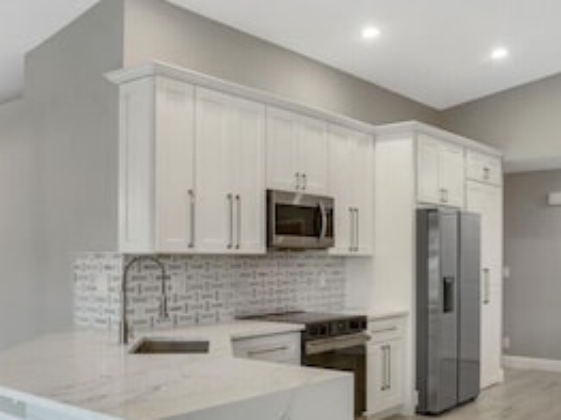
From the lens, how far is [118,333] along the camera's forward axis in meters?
3.74

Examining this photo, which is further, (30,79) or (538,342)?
(538,342)

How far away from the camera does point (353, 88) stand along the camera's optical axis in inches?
224

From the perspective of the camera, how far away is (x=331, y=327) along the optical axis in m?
4.50

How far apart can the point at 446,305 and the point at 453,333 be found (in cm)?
27

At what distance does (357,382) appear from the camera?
457 cm

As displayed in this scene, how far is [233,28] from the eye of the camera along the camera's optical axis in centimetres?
461

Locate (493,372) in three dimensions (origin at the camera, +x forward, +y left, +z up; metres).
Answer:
(6.36, -2.11, -1.61)

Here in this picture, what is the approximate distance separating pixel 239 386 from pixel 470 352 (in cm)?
393

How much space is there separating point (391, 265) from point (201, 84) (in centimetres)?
228

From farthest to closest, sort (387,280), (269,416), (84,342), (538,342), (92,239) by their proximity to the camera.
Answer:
(538,342) → (387,280) → (92,239) → (84,342) → (269,416)

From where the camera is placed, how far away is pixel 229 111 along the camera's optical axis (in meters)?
4.20

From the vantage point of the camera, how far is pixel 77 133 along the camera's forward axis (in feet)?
14.0

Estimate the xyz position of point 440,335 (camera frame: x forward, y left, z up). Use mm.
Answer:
(5227, -1293, -1022)

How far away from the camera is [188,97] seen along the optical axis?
3941 mm

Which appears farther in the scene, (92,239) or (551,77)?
(551,77)

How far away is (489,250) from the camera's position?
628 centimetres

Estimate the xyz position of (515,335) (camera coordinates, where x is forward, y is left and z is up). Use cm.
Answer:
(757, -275, -148)

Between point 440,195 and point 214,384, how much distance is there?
3.79 metres

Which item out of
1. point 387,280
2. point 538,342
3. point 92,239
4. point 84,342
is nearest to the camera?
point 84,342

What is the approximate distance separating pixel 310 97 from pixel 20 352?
3.09m

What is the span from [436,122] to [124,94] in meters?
3.83

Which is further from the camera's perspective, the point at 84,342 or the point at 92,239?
the point at 92,239
